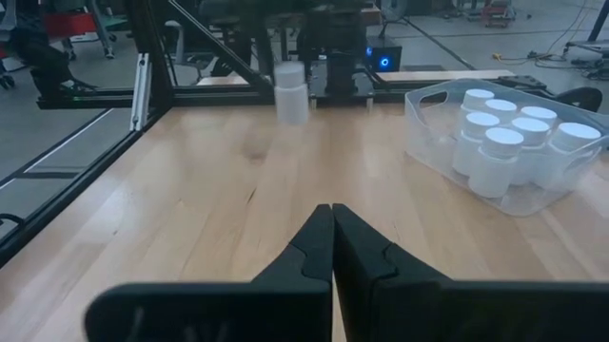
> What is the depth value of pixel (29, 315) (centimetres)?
26.0 cm.
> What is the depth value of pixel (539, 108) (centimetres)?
37.8 cm.
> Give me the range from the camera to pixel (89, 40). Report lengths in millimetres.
3702 mm.
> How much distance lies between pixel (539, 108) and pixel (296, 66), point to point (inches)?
11.9 in.
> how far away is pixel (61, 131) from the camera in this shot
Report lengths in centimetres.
229.6 cm.
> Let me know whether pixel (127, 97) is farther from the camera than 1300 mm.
No.
